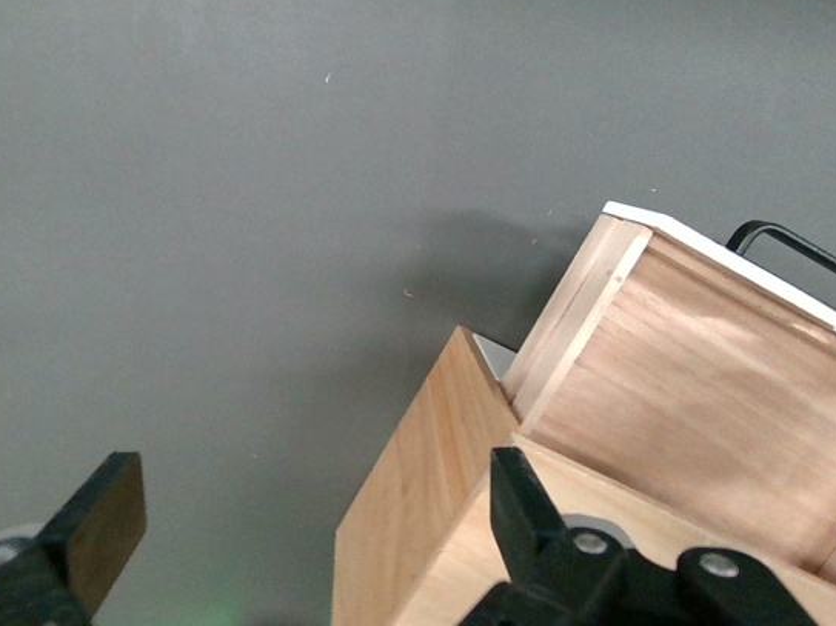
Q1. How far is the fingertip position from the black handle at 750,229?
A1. 0.357 m in a straight line.

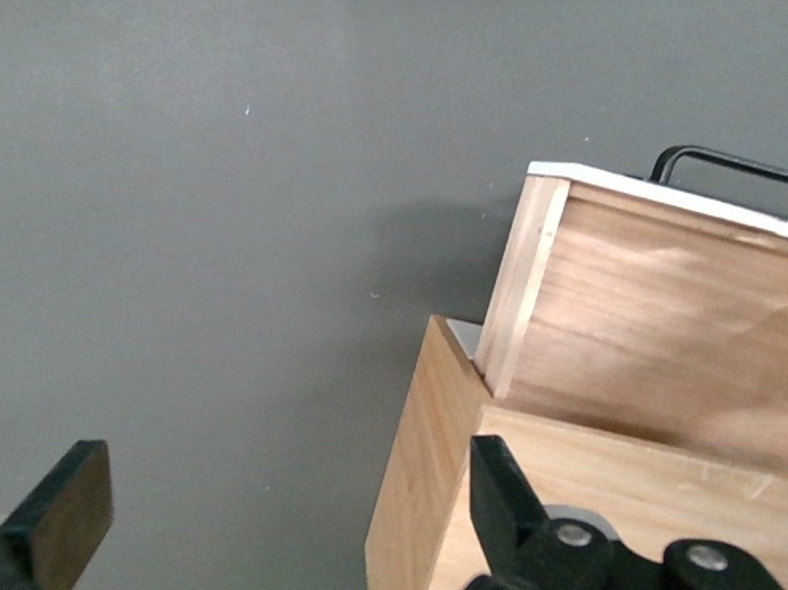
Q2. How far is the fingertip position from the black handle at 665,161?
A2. 0.358 m in a straight line.

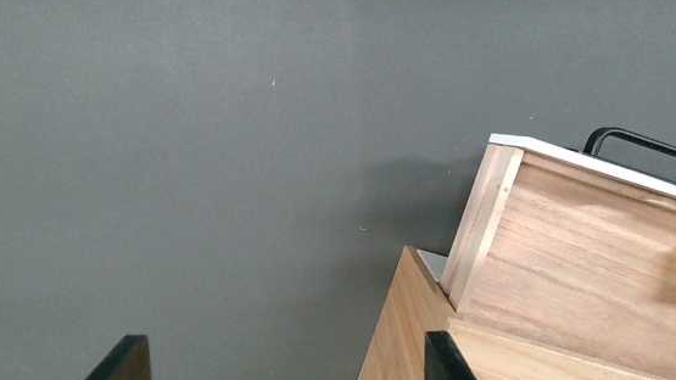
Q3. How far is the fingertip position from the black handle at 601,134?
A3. 0.371 m in a straight line.

